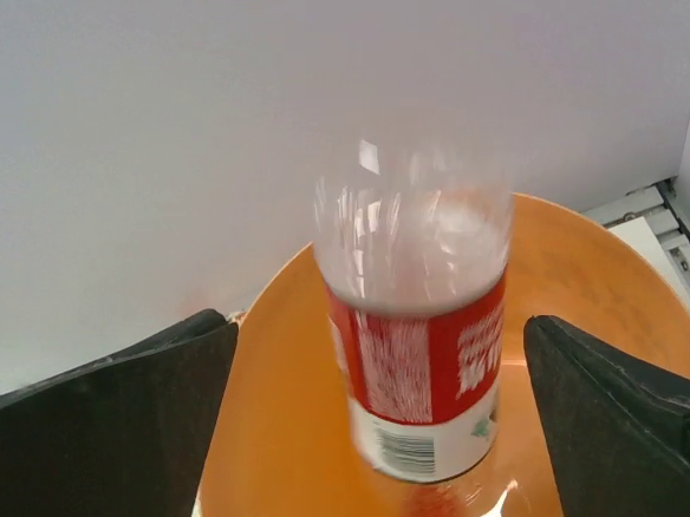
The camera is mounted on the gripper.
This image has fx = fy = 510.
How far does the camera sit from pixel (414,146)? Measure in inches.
15.6 inches
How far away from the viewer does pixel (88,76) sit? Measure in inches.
12.3 inches
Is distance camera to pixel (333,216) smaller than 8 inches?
nope
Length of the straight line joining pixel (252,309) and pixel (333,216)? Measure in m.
0.189 meters
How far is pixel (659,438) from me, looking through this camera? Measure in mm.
74 millimeters
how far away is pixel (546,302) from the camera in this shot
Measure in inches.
12.9 inches
